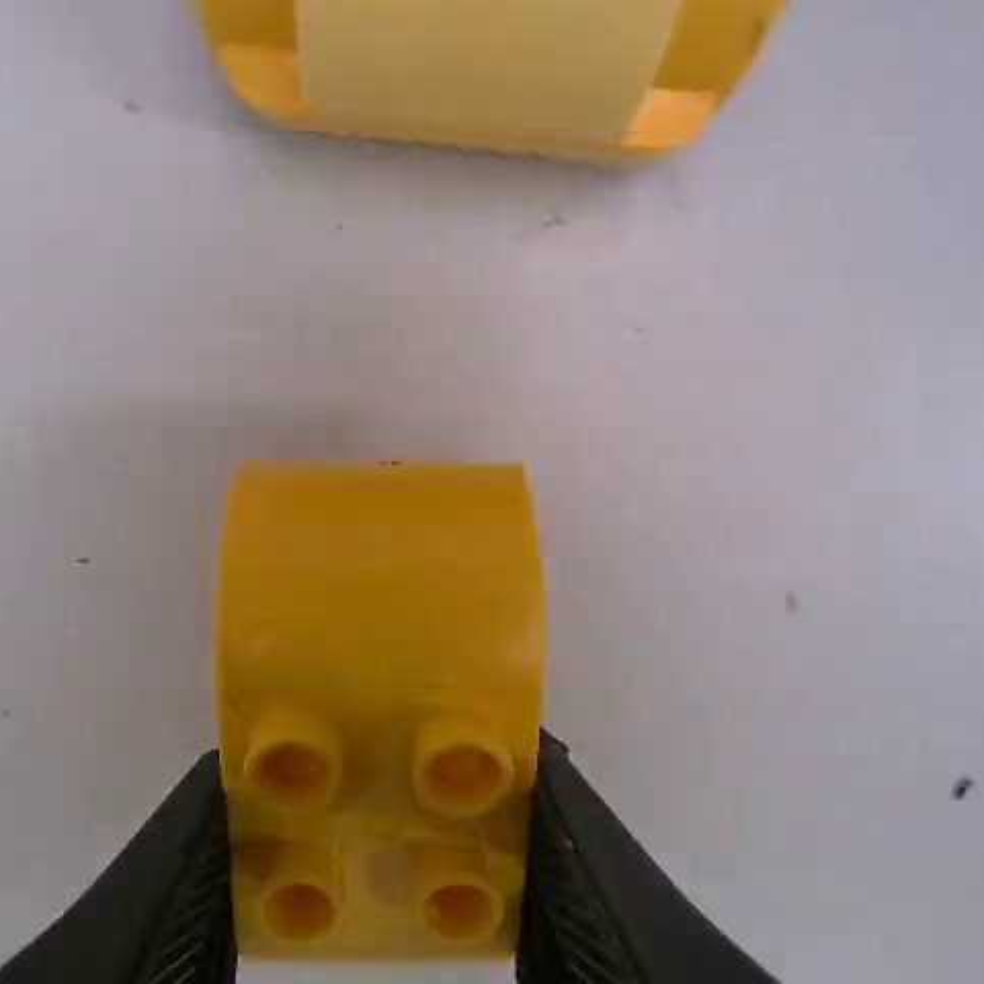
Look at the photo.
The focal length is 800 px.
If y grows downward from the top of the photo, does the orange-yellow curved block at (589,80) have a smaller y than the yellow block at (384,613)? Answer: yes
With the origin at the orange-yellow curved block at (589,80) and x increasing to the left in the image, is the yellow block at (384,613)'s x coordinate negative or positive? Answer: positive
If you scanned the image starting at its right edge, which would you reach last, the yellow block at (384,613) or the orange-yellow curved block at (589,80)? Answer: the yellow block
